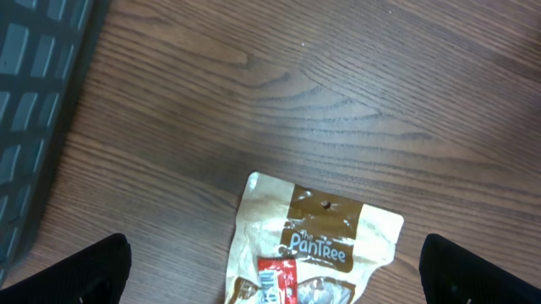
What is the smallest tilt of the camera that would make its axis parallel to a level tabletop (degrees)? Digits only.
81
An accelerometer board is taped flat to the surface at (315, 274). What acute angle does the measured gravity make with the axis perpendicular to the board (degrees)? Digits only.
3
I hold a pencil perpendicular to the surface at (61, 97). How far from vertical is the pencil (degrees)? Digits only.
78
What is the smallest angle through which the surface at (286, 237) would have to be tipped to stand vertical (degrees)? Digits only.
67
